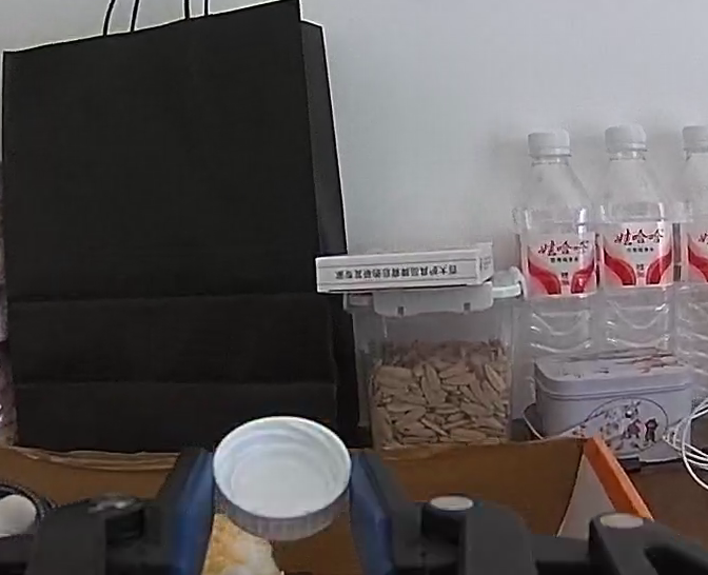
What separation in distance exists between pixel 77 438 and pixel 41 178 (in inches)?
7.93

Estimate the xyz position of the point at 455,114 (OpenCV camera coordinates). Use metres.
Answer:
(0.083, -0.138, 0.616)

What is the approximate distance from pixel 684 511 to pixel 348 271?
245 mm

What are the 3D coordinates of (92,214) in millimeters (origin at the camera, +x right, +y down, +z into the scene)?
(-192, -54, 552)

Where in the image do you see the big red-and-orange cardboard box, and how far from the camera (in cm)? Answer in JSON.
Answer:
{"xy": [602, 476], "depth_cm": 30.7}

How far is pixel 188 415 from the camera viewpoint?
1.805ft

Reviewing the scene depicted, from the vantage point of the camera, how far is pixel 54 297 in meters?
0.562

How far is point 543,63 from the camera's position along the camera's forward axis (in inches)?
23.72

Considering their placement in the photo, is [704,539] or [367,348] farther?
[367,348]

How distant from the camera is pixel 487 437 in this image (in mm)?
520

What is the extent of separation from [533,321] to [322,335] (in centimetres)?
15.9

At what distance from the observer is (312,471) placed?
0.141 m

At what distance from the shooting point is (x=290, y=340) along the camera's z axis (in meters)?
0.534

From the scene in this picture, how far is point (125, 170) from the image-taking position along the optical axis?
1.791ft

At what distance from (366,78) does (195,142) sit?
0.538ft

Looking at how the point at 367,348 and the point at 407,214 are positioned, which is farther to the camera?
the point at 407,214

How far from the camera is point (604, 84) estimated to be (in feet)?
1.961

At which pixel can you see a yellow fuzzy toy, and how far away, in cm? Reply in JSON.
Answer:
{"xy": [237, 571], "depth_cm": 25.5}

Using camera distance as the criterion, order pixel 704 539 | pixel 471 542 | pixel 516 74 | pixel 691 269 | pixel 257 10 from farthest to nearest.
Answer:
pixel 516 74 > pixel 691 269 > pixel 257 10 > pixel 704 539 > pixel 471 542
